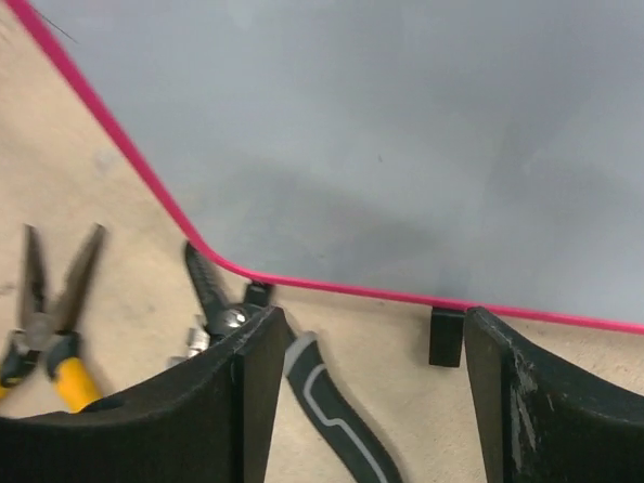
Does the whiteboard at pixel (454, 130) appear on the right-hand side relative to the gripper? Yes or no?

yes

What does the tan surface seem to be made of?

It looks like a wooden board, though the blur makes it hard to be certain.

Tell me the distance from the camera to the whiteboard at pixel (454, 130). A rough figure will do. Tell me briefly.

It's 11 cm away.

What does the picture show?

A pale grey panel with a pink edge is seen between two dark gripper fingers, with pliers-like hand tools lying on a tan surface.

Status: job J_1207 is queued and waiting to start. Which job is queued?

The queued job is J_1207.

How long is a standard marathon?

A standard marathon is about 42.2 kilometres long.

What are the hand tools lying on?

A tan surface.

